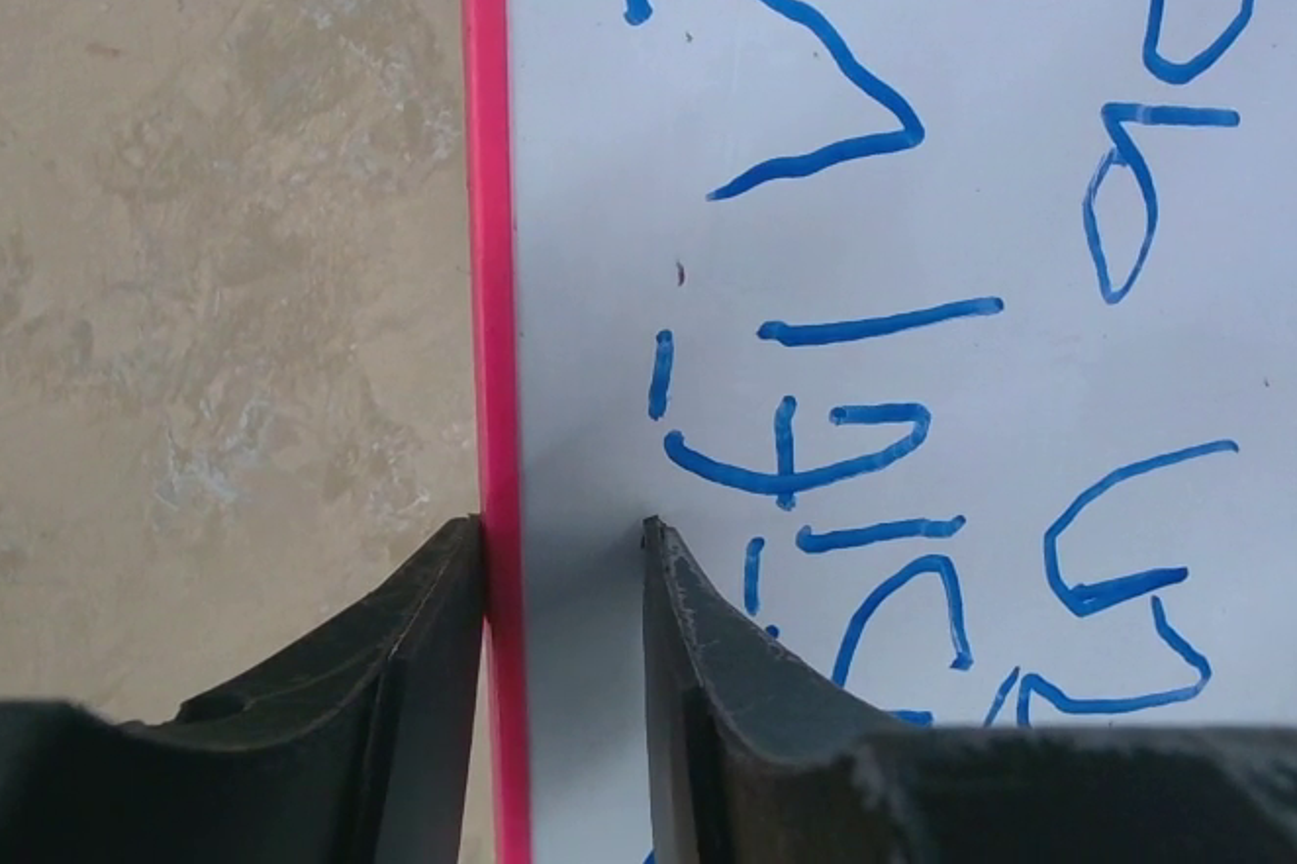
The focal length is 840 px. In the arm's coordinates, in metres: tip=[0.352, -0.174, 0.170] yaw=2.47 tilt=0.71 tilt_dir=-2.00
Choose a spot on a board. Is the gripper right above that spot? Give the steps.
Board: at (951, 202)
Spot straight below the gripper: (563, 539)
Gap right in the picture: about 0.068 m
Gap up in the picture: about 0.061 m
Picture right, in the arm's axes = (cos(yaw), sin(yaw)) = (cos(2.47), sin(2.47)) = (-0.783, 0.622)
Picture up, in the arm's axes = (-sin(yaw), cos(yaw)) = (-0.622, -0.783)
Move = gap right * picture right + gap up * picture up = 0.068 * (-0.783, 0.622) + 0.061 * (-0.622, -0.783) = (-0.091, -0.005) m
Target = tip + move = (0.352, -0.174) + (-0.091, -0.005) = (0.261, -0.179) m
Distance to move = sqrt((-0.091)^2 + (-0.005)^2) = 0.091 m
Lined up (within 0.02 m)? 0.091 >= 0.02, so no
